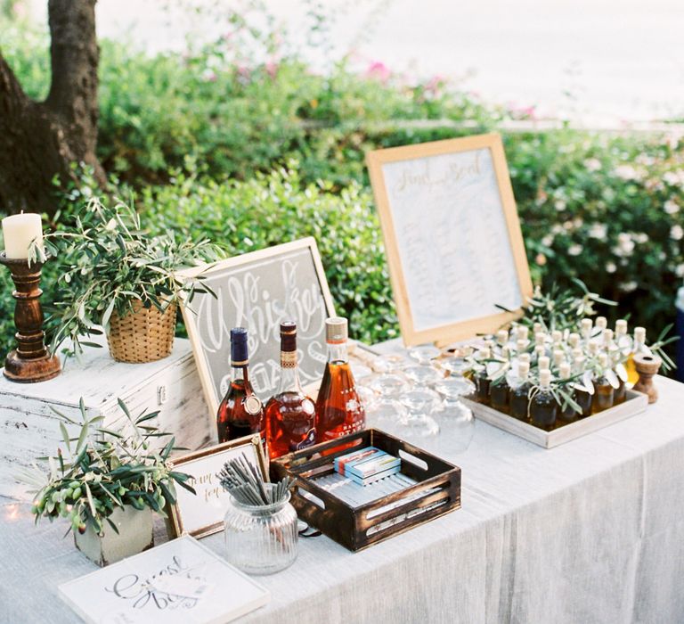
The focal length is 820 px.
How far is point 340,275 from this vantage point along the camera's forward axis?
8.96 ft

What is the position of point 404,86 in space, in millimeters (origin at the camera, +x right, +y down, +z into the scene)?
(400, -1434, 5215)

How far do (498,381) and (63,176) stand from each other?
77.2 inches

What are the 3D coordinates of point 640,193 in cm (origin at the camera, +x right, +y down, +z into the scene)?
(150, -59, 409)

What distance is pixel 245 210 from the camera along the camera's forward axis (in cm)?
279

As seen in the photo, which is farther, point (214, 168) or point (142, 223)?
point (214, 168)

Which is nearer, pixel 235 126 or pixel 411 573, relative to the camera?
pixel 411 573

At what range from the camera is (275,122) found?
15.2ft

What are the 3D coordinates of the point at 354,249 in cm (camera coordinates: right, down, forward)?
(4, -21, 274)

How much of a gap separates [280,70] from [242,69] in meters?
0.25

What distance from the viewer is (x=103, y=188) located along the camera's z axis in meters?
3.15

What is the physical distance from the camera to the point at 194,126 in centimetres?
457

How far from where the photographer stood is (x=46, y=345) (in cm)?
148

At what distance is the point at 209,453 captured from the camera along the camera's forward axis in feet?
4.31

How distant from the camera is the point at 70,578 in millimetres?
1201

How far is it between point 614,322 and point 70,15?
292cm

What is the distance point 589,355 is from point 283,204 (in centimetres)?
137

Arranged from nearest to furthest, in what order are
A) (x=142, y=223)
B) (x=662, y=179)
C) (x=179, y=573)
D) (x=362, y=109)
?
(x=179, y=573)
(x=142, y=223)
(x=662, y=179)
(x=362, y=109)

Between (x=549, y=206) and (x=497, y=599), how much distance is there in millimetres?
3060

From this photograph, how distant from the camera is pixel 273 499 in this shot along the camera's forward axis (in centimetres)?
119

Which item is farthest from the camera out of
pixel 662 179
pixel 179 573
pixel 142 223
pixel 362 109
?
pixel 362 109

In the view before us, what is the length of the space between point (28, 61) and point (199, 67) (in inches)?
43.7

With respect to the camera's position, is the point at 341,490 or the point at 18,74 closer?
the point at 341,490
